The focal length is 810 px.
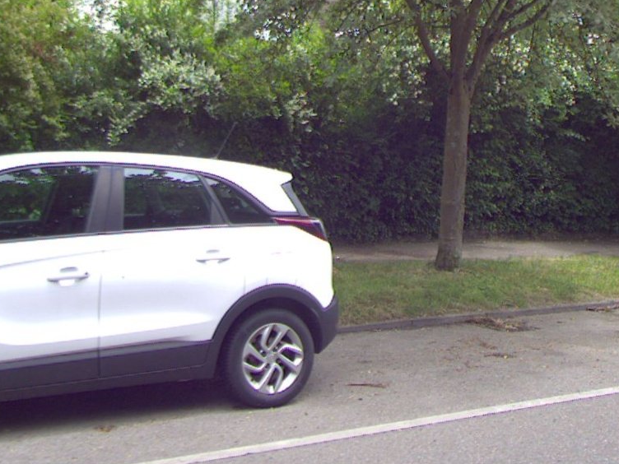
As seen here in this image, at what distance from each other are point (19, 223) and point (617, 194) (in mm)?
15479

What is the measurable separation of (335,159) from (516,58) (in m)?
3.53

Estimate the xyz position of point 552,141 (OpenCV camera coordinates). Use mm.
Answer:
(4957, -1754, 16272)

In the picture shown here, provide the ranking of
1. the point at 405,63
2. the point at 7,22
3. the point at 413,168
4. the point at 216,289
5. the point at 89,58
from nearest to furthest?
the point at 216,289, the point at 7,22, the point at 89,58, the point at 405,63, the point at 413,168

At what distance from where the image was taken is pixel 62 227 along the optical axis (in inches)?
184

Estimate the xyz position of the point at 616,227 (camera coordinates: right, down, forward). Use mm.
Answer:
(6673, -99, 17436)

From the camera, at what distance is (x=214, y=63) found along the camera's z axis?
1206cm

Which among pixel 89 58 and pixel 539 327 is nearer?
pixel 539 327

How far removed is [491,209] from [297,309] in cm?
1088

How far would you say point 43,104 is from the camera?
449 inches

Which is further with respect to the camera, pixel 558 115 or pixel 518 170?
pixel 558 115

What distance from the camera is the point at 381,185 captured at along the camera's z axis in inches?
545

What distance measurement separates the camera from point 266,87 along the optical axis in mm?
12289

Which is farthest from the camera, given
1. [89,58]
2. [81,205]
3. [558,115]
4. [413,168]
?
[558,115]

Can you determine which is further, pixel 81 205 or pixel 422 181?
pixel 422 181

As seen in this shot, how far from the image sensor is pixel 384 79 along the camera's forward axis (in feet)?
43.2

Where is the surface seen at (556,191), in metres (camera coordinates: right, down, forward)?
(4.91, -0.79, 15.97)

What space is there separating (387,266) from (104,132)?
464cm

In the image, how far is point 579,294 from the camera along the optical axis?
9.74 meters

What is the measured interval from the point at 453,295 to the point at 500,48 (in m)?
5.45

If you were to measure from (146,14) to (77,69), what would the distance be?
1.31 metres

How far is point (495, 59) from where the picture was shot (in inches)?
505

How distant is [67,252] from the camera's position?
4663 mm
